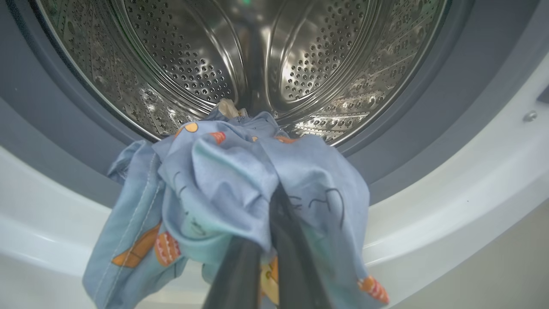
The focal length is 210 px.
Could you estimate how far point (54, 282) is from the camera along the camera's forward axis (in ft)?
0.499

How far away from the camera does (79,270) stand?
16.0 cm

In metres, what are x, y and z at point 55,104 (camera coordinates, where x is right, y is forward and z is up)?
(-0.171, 0.157, 0.035)

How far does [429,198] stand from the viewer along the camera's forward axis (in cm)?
18.2

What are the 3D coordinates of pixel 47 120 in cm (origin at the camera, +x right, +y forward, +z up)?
(-15.8, 13.9, 2.0)

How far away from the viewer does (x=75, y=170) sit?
5.45 inches

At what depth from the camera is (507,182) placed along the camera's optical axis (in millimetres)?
163

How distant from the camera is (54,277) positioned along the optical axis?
0.152 meters

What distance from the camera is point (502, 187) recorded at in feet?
0.533

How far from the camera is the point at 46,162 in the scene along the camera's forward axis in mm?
121

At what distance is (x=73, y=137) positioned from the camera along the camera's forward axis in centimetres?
15.6

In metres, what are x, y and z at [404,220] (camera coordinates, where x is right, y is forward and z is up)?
(0.123, 0.193, -0.067)
